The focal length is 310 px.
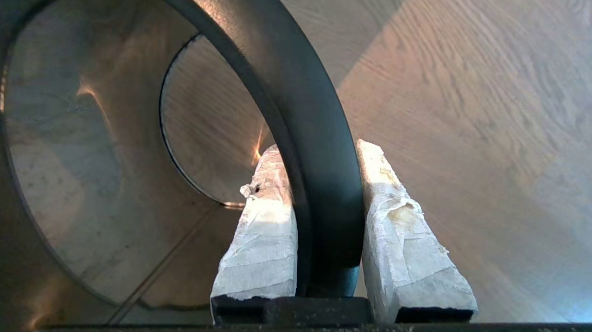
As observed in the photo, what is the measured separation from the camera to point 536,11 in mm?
508

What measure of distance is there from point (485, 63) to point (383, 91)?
17.8 centimetres

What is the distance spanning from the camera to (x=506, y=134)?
0.527 metres

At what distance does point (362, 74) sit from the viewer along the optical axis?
1.624 ft

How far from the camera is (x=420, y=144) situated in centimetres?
52.0

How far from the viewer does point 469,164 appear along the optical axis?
1.746 ft

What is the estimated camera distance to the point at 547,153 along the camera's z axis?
541 mm

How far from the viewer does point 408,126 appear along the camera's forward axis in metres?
0.514

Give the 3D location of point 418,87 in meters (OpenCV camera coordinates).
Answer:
(0.201, -0.129, 0.505)

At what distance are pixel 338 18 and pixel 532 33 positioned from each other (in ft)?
1.078

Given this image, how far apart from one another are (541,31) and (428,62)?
0.203 meters

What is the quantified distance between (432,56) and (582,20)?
26.9 centimetres

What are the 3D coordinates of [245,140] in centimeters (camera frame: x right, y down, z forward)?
(-8.0, -4.1, 49.2)

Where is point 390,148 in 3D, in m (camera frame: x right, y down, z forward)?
(0.156, -0.028, 0.514)

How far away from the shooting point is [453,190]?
53.9 cm

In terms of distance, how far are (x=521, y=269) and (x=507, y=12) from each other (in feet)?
1.526

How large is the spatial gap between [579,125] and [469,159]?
0.207 m

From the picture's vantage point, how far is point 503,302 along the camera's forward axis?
0.586 meters
